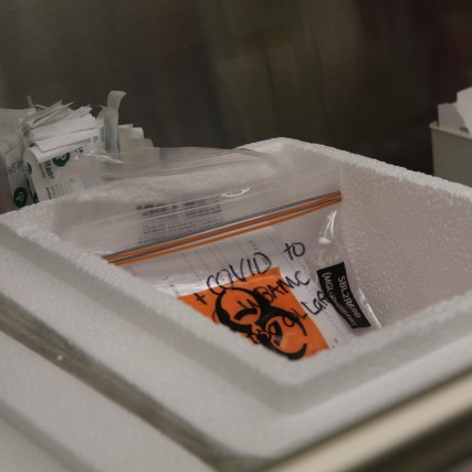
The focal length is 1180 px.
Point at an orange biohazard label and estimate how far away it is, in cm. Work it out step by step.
Pixel: (262, 313)
Endpoints: (180, 296), (326, 343)
Size in the image = sqrt((326 - 180)**2 + (343 - 296)**2) = 153 px
Physical size ~ 8.8 cm
Distance from the camera = focal length * physical size / size in the image = 1180 * 8.8 / 153 = 67.9 cm
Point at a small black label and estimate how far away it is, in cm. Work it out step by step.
Pixel: (342, 295)
Endpoints: (326, 268), (360, 327)
Size in the image = sqrt((360 - 326)**2 + (327 - 268)**2) = 68 px
Physical size ~ 4.1 cm
Distance from the camera = focal length * physical size / size in the image = 1180 * 4.1 / 68 = 71.1 cm
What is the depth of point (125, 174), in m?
0.706
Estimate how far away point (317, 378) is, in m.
0.502
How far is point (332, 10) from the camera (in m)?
0.979
